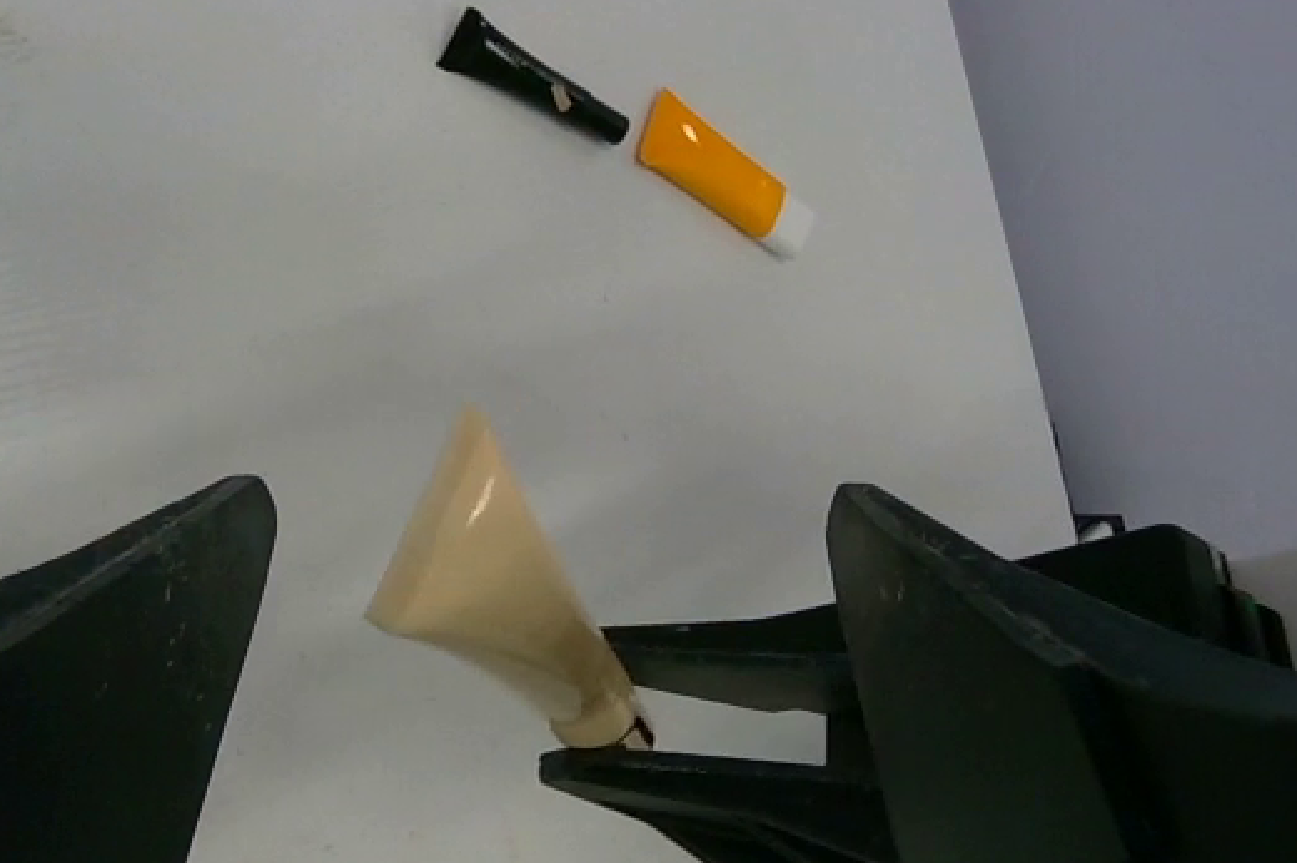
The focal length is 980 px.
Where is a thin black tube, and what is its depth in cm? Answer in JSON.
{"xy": [530, 76], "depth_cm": 43.7}
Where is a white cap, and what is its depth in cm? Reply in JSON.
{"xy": [789, 228], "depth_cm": 54.1}
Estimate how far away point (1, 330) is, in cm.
31.6
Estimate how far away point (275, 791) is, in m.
0.358
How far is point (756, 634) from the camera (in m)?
0.192
